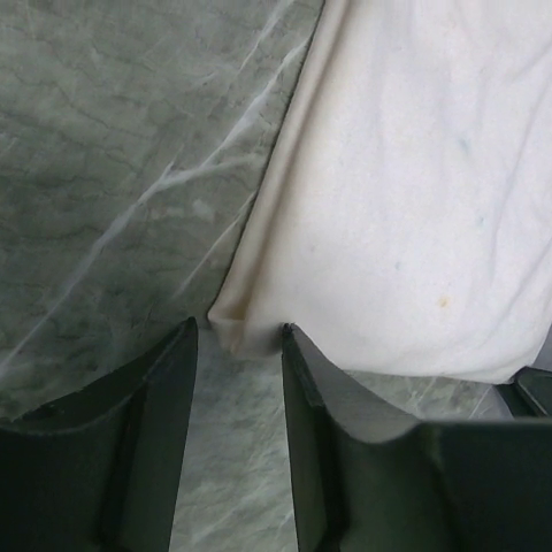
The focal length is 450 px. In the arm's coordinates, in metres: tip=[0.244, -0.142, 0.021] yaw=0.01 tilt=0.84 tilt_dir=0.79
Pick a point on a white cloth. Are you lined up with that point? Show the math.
White cloth: at (443, 161)
Spot straight below the gripper: (228, 326)
Offset right in the picture ≈ 0.098 m
Offset up in the picture ≈ 0.052 m
Picture right, in the arm's axes = (cos(yaw), sin(yaw)) = (cos(0.01), sin(0.01)) = (1.000, 0.010)
Picture up, in the arm's axes = (-sin(yaw), cos(yaw)) = (-0.010, 1.000)
Move = offset right × picture right + offset up × picture up = 0.098 × (1.000, 0.010) + 0.052 × (-0.010, 1.000) = (0.097, 0.053) m
New position = tip + move = (0.244, -0.142) + (0.097, 0.053) = (0.341, -0.089) m
Distance to move = √(0.097² + 0.053²) = 0.111 m
Lined up (within 0.02 m)? 0.111 ≥ 0.02, so no
